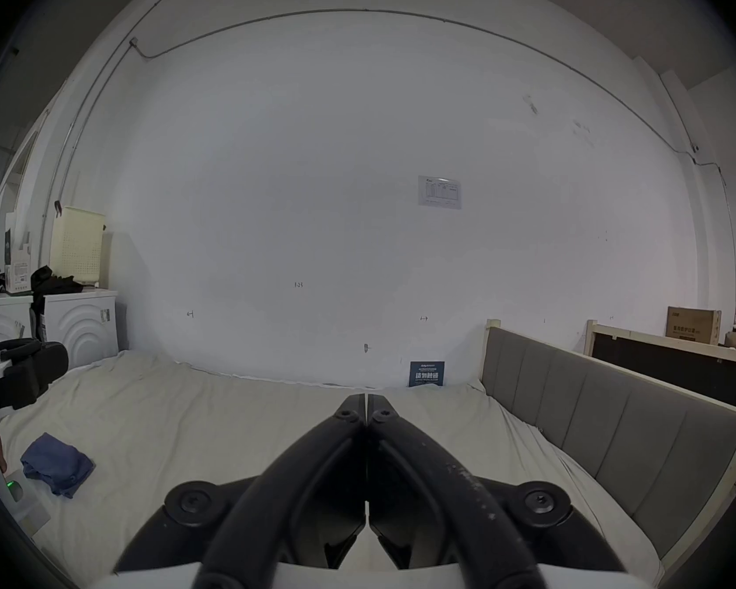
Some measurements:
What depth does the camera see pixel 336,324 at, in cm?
approx. 116.6 cm
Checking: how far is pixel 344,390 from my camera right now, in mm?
approx. 1079 mm
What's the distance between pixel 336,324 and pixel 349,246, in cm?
approx. 37.2 cm
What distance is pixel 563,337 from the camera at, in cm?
approx. 119.8 cm
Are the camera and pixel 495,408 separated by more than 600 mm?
yes
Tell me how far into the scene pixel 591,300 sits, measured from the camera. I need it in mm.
approx. 1192 mm
